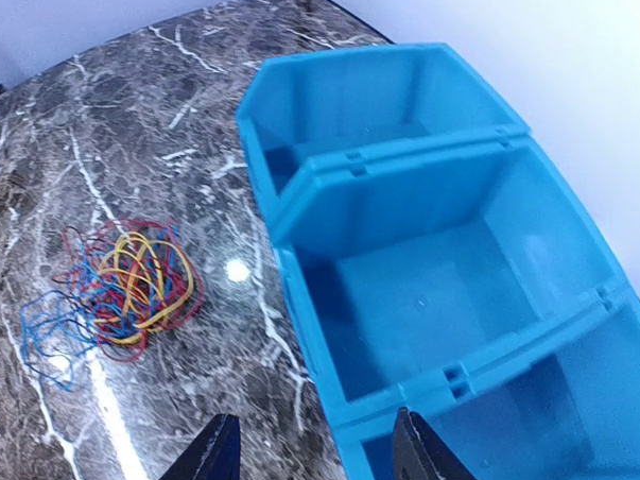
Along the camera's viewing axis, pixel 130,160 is 39 cm out.
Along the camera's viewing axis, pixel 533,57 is 37 cm out.
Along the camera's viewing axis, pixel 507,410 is 26 cm out.
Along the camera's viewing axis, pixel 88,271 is 31 cm out.
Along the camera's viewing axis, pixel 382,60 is 34 cm out.
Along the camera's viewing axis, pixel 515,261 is 33 cm out.
